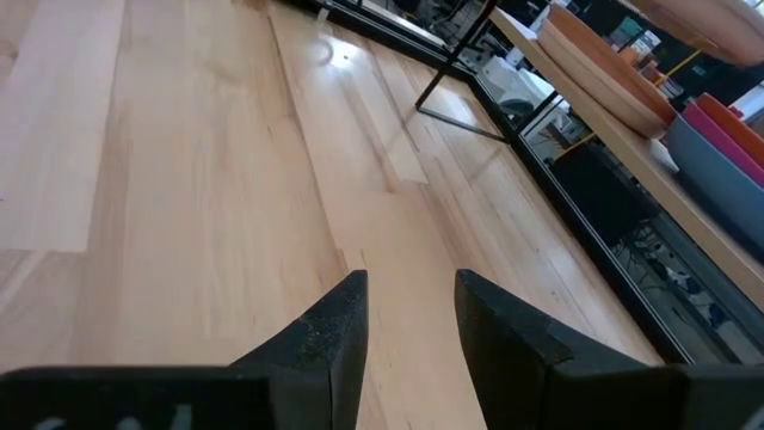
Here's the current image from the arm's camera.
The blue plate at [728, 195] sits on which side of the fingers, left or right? right
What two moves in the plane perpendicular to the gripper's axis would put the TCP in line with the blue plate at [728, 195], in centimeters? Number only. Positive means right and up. [23.9, -2.6]
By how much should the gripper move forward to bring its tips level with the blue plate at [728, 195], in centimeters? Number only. 16.8
